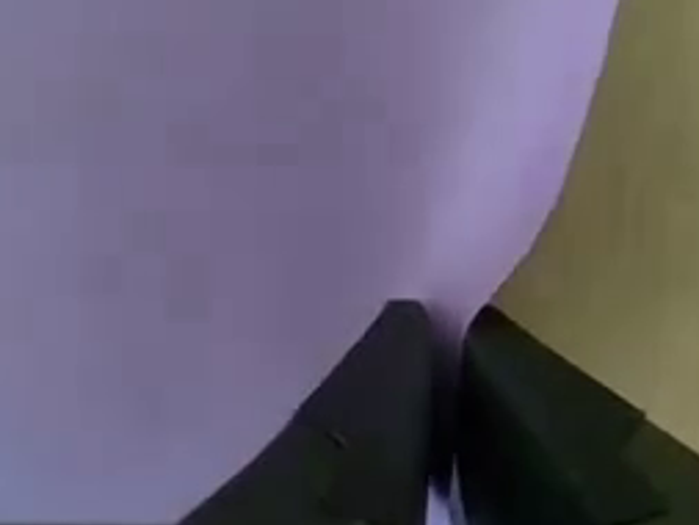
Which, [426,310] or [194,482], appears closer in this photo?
[426,310]

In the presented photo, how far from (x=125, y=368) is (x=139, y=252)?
0.052ft

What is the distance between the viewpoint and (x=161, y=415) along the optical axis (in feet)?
0.400

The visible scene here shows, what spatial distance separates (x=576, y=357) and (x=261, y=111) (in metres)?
0.055

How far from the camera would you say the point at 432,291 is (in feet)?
0.393

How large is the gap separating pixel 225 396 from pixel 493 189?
4.5 centimetres

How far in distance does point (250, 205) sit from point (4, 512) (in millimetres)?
54

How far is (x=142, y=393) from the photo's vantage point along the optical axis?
121 mm

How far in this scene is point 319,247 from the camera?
0.117 meters

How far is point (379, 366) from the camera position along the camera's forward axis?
85 millimetres

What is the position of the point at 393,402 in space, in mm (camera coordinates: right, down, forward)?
(4, 12, 78)

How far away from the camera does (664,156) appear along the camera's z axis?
0.119 metres

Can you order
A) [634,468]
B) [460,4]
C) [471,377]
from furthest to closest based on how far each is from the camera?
[460,4] > [471,377] > [634,468]

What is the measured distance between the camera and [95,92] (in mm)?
111

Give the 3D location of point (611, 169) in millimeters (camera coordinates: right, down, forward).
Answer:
(35, -13, 119)

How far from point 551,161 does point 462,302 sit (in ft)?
0.073

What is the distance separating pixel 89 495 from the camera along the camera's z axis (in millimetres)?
124

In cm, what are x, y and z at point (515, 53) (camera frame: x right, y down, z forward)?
(2.1, -2.7, 11.3)

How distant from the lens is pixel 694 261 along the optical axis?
0.123 metres

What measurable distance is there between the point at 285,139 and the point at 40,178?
32 mm

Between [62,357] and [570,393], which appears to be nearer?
[570,393]

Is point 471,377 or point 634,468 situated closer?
point 634,468

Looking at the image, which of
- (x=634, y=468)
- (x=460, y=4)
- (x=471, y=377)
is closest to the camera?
(x=634, y=468)
